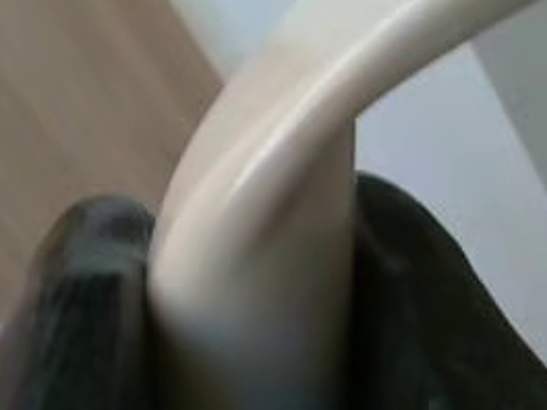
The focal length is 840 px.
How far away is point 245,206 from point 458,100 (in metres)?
0.78

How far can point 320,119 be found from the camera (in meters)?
0.06

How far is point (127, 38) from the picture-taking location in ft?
3.34

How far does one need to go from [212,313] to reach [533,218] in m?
0.82

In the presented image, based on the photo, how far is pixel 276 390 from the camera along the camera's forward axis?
73 millimetres

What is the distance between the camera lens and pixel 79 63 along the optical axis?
0.99 metres

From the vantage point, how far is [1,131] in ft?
3.09

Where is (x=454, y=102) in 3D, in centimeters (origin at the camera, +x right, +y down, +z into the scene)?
(16.9, -9.7, 82.4)

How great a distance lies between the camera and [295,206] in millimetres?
65

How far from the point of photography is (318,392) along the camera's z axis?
0.245ft

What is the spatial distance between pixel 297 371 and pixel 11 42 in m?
0.95

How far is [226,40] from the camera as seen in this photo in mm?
999

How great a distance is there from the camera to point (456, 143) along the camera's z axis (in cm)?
85.3

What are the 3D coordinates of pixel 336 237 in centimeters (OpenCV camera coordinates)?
(0.5, 0.3, 6.9)

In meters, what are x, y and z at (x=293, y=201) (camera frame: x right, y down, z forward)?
(0.001, 0.000, 0.065)
